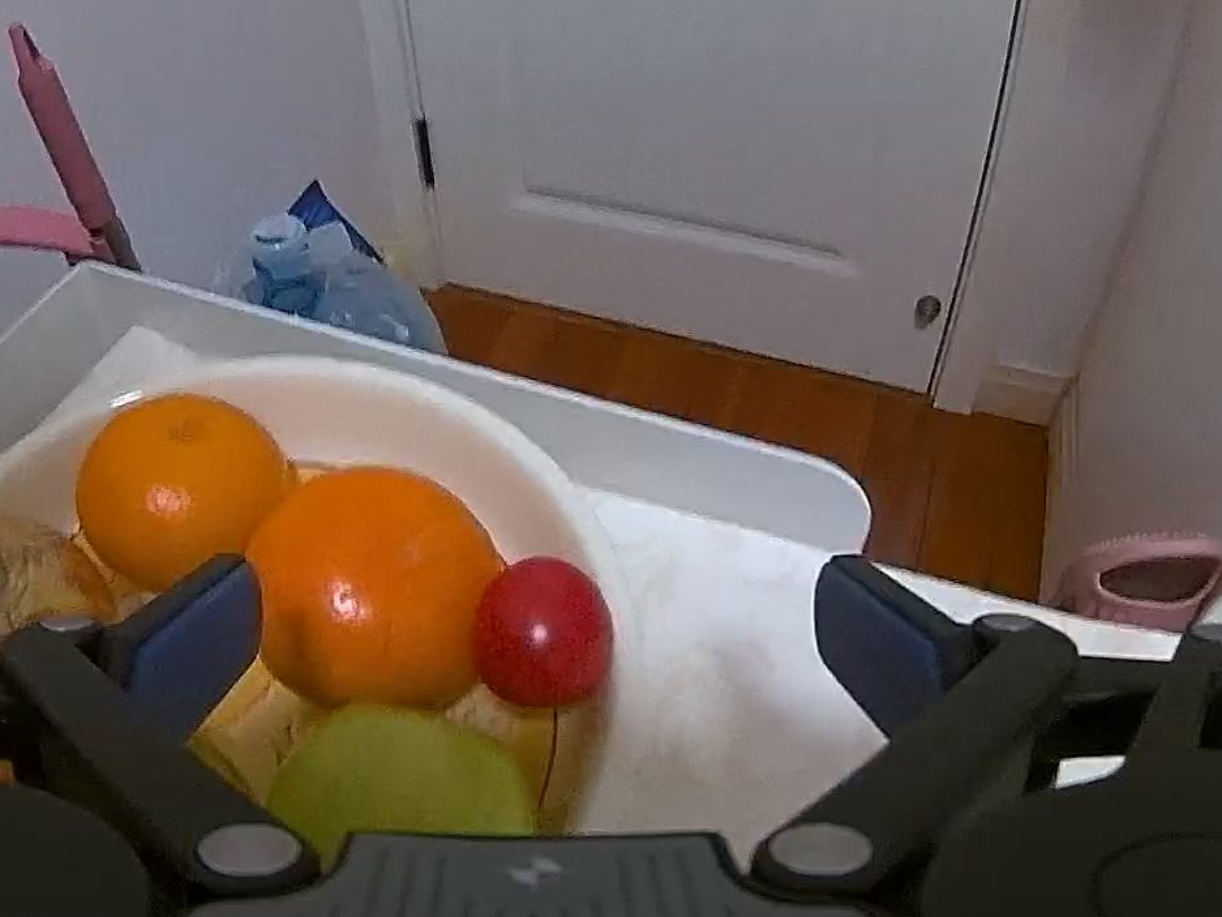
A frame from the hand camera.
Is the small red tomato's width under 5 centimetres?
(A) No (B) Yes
B
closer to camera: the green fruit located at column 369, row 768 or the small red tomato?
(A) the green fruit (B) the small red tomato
A
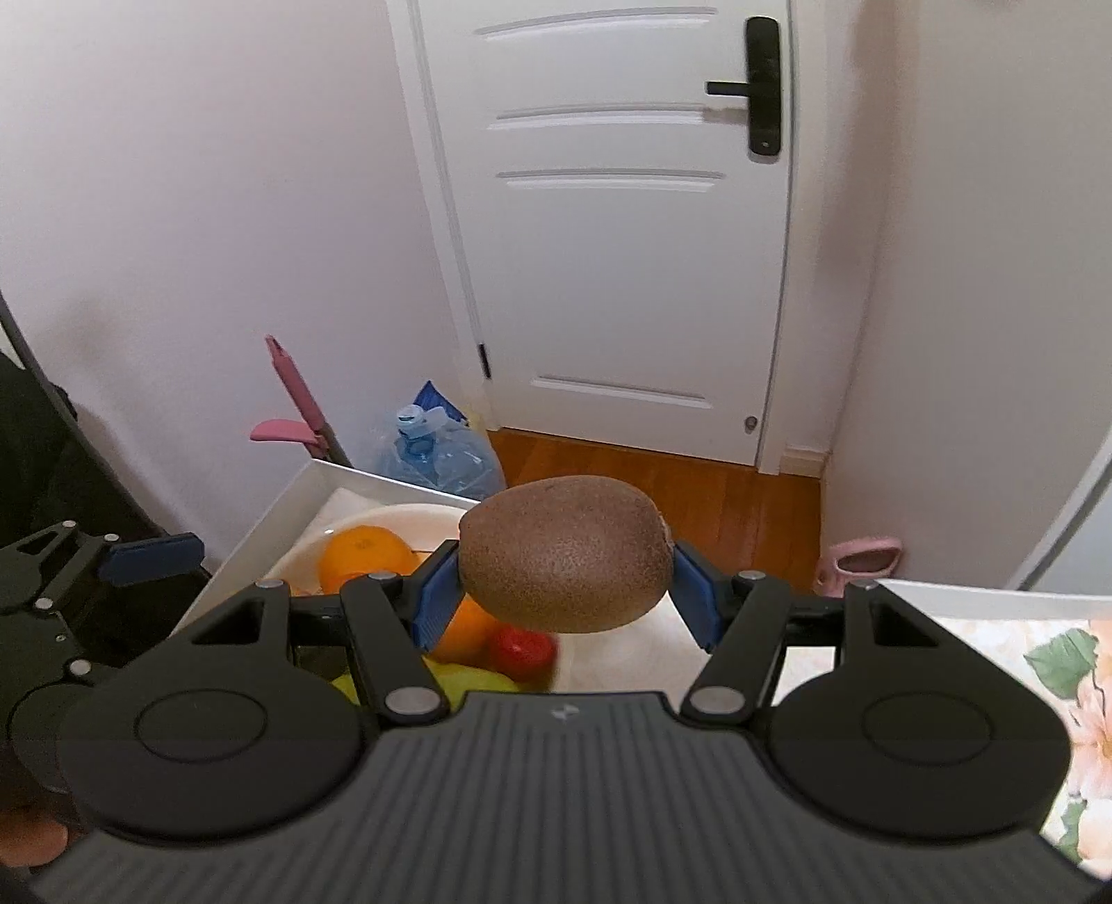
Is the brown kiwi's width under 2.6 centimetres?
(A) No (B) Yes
A
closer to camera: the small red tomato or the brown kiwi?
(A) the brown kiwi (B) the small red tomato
A
